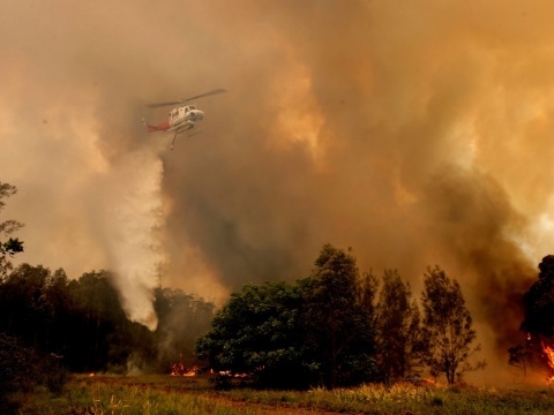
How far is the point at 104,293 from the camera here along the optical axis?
270 ft

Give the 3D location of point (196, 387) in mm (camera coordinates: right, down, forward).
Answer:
(-7978, 18260, 39356)

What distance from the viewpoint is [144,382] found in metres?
48.5

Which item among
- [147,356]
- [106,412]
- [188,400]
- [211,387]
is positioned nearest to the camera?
[106,412]

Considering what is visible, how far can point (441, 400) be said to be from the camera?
21.1 metres

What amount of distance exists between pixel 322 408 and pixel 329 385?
11910 mm

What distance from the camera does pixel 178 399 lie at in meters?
19.8

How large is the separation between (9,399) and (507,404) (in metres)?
25.3

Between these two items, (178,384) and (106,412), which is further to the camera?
(178,384)

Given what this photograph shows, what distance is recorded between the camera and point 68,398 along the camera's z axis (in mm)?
21026

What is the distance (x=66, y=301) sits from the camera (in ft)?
235

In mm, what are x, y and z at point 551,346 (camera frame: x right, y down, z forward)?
(34992, 17758, 46318)

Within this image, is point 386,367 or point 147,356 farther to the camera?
point 147,356

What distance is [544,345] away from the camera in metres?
48.1

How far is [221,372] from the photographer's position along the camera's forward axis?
132 ft

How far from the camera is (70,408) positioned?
1620 centimetres

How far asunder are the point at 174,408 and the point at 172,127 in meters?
45.5

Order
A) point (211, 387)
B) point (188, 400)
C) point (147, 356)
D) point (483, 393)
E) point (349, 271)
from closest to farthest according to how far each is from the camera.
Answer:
point (188, 400) < point (483, 393) < point (349, 271) < point (211, 387) < point (147, 356)

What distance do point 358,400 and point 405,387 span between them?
16.7 ft

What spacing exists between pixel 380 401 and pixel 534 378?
4136 centimetres

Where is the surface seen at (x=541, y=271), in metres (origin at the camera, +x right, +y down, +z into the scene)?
(34.53, 8.36, 47.39)

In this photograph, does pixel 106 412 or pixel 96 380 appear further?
pixel 96 380

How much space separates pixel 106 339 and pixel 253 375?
50.0 metres
